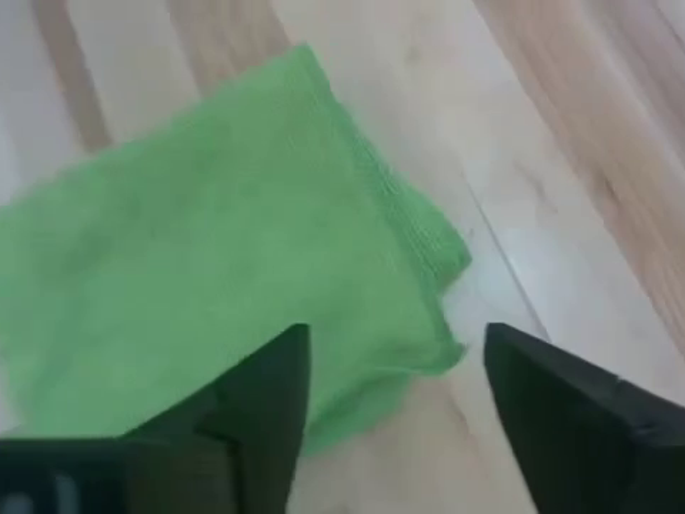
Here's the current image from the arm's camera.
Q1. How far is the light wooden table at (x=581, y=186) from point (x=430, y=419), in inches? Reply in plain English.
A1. Somewhere around 4.7 inches.

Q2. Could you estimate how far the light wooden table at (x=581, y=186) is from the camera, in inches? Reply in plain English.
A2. Roughly 7.8 inches.

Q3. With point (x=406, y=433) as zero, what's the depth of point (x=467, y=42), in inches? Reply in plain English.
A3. Estimated 1.5 inches.

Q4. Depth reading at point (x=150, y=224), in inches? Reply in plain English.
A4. The depth is 7.8 inches.

